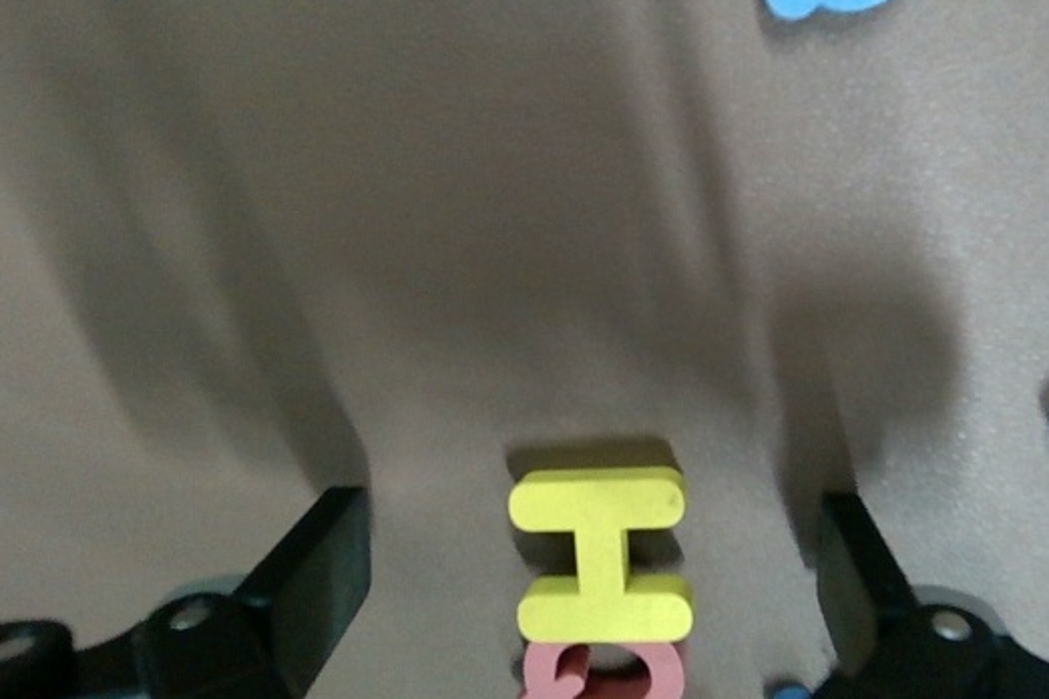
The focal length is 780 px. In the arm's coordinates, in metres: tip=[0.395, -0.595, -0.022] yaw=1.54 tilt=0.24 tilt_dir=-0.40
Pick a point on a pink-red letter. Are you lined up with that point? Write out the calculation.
Pink-red letter: at (607, 679)
Going straight down, the gripper lands at: (594, 533)
Error right in the image ≈ 0.004 m
Error up in the image ≈ -0.025 m
Image right, in the arm's axes = (cos(yaw), sin(yaw)) = (cos(1.54), sin(1.54)) = (0.031, 1.000)
Image up, in the arm's axes = (-sin(yaw), cos(yaw)) = (-1.000, 0.031)
Move = error right × image right + error up × image up = 0.004 × (0.031, 1.000) + (-0.025) × (-1.000, 0.031) = (0.025, 0.003) m
Goal = tip + move = (0.395, -0.595) + (0.025, 0.003) = (0.420, -0.592) m
Distance to move = √(0.025² + 0.003²) = 0.025 m
Lined up (within 0.02 m)? 0.025 ≥ 0.02, so no
